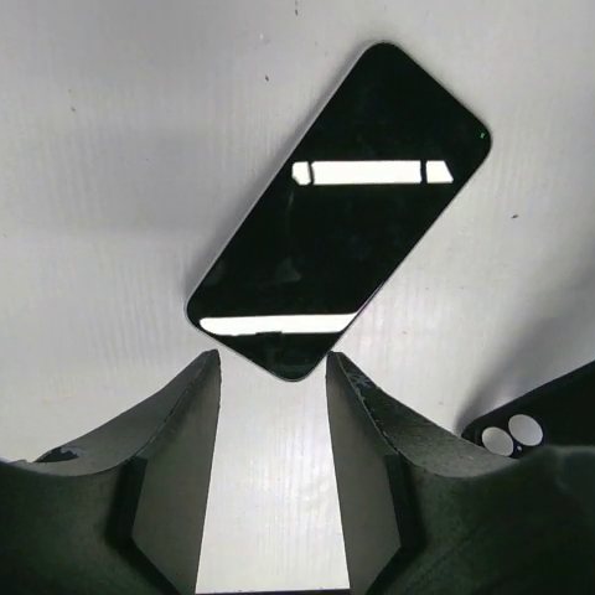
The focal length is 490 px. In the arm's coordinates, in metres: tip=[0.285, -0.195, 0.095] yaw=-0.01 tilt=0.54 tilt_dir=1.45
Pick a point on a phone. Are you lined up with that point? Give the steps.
Phone: at (392, 148)
Going straight down, the gripper lands at: (262, 285)
Offset right in the image: about 0.054 m
Offset up in the image: about 0.059 m
Image right, in the arm's axes = (cos(yaw), sin(yaw)) = (cos(-0.01), sin(-0.01)) = (1.000, -0.010)
Image up, in the arm's axes = (-sin(yaw), cos(yaw)) = (0.010, 1.000)
Move = offset right * image right + offset up * image up = 0.054 * (1.000, -0.010) + 0.059 * (0.010, 1.000) = (0.055, 0.058) m
Goal = tip + move = (0.285, -0.195) + (0.055, 0.058) = (0.340, -0.137) m
Length of the move = sqrt(0.055^2 + 0.058^2) = 0.080 m
Lined up (within 0.02 m)? 0.080 >= 0.02, so no
